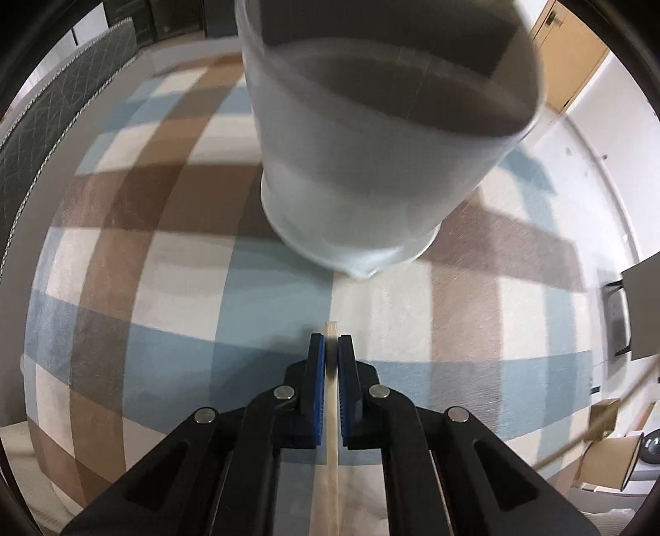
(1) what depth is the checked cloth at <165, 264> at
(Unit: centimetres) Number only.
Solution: 13.9
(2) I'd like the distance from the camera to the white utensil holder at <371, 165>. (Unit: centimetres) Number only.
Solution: 6.4
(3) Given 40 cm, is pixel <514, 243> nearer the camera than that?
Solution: yes
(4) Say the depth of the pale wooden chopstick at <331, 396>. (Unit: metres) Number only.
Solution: 0.121
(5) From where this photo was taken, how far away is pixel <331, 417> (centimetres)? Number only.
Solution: 11.9
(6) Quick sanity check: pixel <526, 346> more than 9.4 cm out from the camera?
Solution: yes
